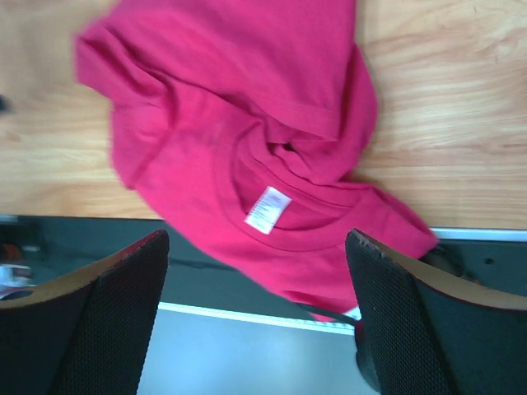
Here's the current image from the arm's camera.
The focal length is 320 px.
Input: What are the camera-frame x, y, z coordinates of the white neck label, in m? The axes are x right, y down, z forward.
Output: [0.005, 0.018, 0.308]
